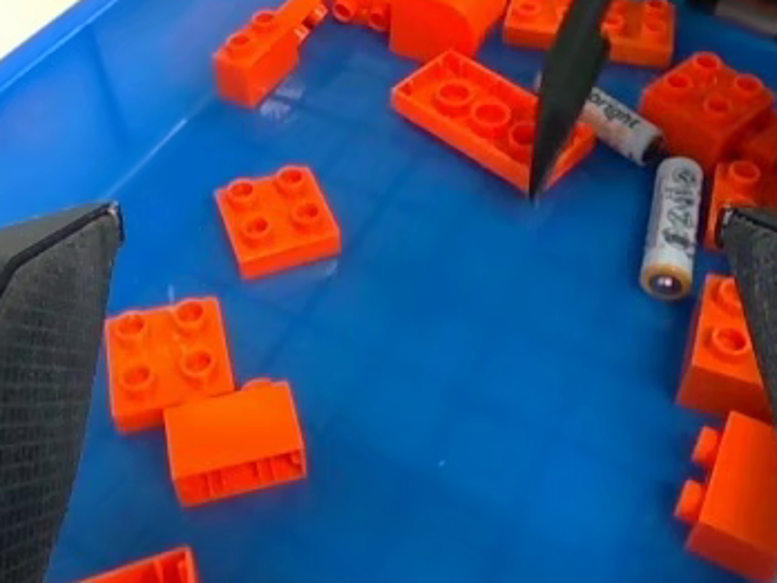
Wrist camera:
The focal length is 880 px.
Query: Where along the depth axis is the battery at pixel [670, 242], counting from the camera in centimetres?
Result: 23.8 centimetres
Query: Could you tell me whether the orange brick at pixel [235, 443] would fit into a gap 2 centimetres wide? Return a boolean.
Result: false
Query: how far away is the orange brick at pixel [235, 443] from the camera in this shot
Measure in centimetres.
Result: 20.3 centimetres
